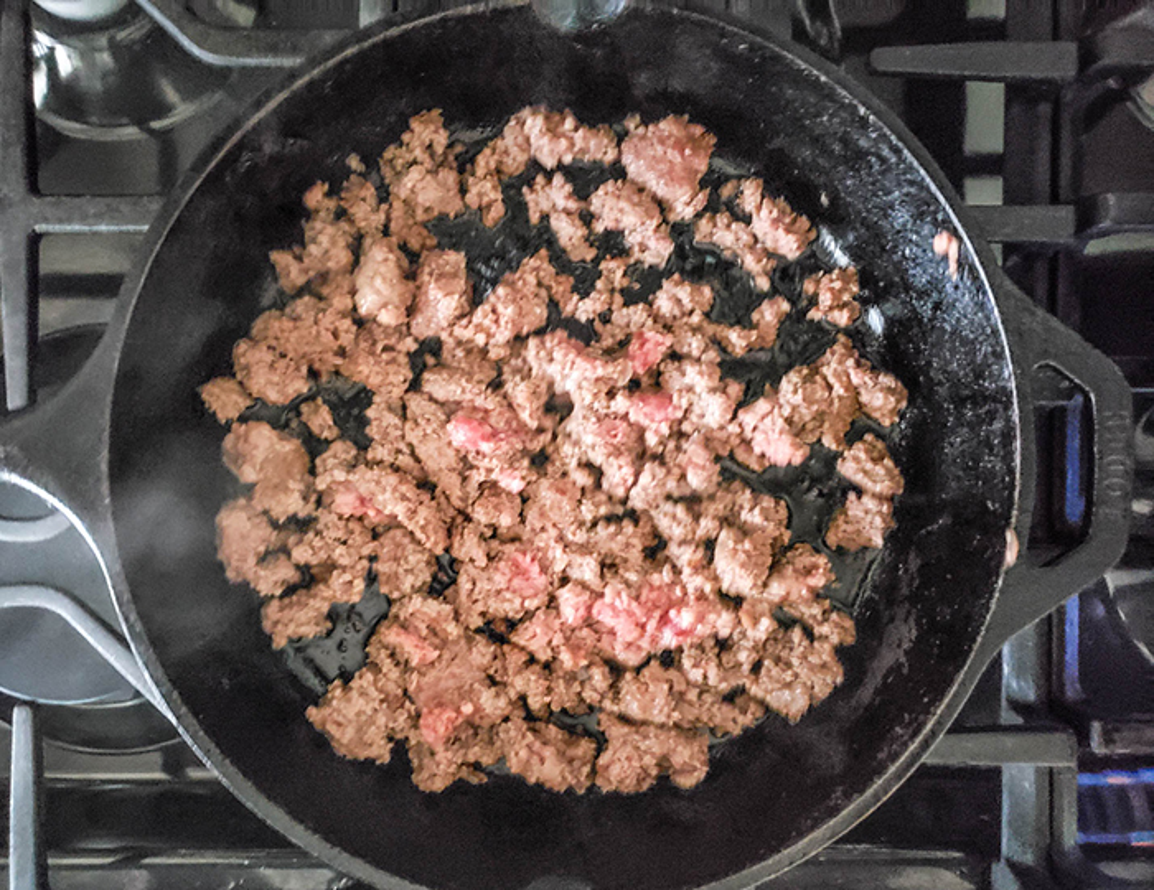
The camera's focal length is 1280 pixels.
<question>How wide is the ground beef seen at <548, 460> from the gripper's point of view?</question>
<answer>About 23.5 cm.</answer>
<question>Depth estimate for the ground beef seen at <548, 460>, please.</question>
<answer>About 44.5 cm.</answer>
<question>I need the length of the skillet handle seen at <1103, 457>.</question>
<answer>About 8.2 cm.</answer>
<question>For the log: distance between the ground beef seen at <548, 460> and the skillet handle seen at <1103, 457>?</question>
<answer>About 17.9 cm.</answer>
